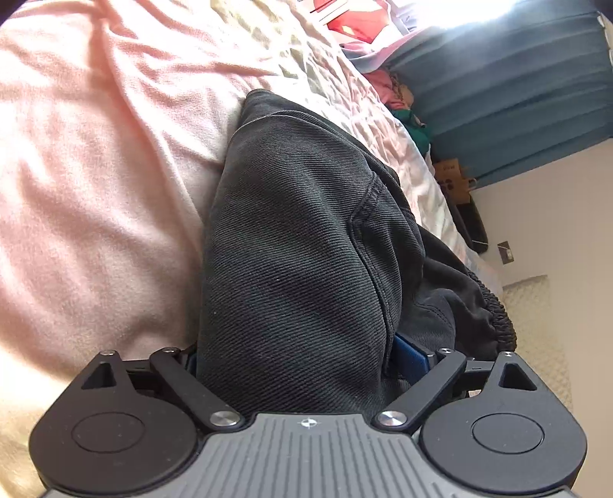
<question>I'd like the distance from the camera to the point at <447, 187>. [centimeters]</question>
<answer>171.0 centimeters</answer>
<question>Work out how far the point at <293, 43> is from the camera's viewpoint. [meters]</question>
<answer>0.316 meters</answer>
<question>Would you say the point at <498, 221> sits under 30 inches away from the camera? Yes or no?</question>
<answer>no</answer>
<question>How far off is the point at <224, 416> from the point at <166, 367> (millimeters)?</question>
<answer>33 millimeters</answer>
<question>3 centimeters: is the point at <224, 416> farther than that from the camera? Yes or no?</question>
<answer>yes</answer>
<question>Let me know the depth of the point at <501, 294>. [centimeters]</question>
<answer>115.0 centimeters</answer>
